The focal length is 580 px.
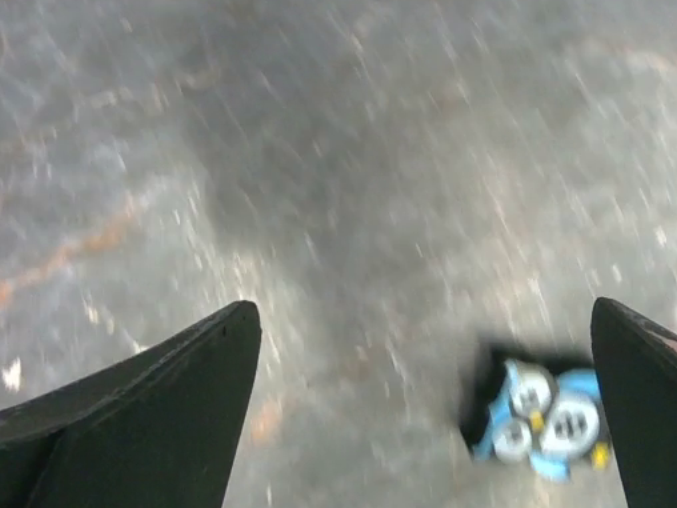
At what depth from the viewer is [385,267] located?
237mm

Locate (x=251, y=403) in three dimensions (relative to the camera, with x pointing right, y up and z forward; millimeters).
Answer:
(-35, -62, 252)

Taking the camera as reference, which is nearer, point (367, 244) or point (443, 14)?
point (443, 14)

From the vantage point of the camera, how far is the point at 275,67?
0.211 metres

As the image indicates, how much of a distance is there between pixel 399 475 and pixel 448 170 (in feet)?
0.471

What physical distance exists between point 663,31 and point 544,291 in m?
0.119

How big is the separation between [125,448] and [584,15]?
0.695ft

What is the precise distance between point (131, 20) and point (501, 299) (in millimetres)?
176

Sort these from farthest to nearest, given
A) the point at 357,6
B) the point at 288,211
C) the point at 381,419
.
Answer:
the point at 381,419 > the point at 288,211 > the point at 357,6

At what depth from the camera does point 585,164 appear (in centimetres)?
22.9

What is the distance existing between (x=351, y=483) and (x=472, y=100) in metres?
0.178

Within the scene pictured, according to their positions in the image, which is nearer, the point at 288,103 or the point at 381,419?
the point at 288,103

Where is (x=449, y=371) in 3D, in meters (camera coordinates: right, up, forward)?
(0.050, -0.052, 0.254)

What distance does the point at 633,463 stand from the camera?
11.2 centimetres

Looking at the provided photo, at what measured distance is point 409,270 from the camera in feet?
0.781

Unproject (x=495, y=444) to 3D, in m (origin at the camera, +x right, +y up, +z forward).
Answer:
(0.068, -0.083, 0.246)

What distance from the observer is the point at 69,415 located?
0.084m

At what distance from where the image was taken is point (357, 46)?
21.0 centimetres

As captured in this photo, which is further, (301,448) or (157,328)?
(301,448)

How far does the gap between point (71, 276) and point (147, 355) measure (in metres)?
0.136

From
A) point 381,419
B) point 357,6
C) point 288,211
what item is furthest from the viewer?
point 381,419

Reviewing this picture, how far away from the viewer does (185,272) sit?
23.2cm

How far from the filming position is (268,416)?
25.4cm
